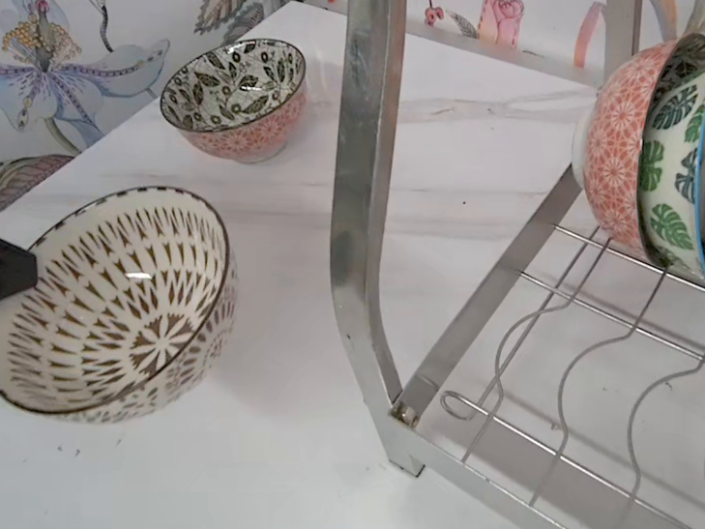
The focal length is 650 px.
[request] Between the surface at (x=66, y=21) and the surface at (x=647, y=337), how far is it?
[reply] 22.7 in
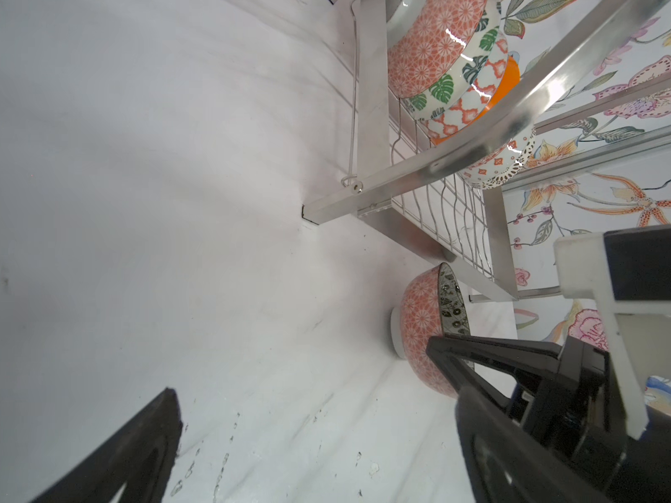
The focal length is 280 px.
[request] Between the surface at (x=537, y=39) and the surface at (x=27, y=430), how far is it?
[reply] 29.4 in
